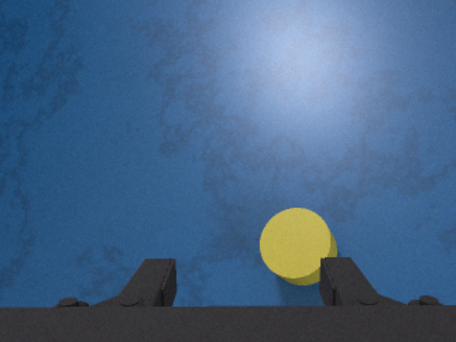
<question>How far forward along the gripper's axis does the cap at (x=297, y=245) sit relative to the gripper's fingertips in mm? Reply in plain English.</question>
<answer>Around 89 mm forward.</answer>
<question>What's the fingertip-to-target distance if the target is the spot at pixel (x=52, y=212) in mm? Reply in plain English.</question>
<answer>221 mm, roughly.</answer>
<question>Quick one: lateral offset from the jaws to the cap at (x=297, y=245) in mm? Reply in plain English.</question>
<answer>My estimate is 25 mm right.</answer>
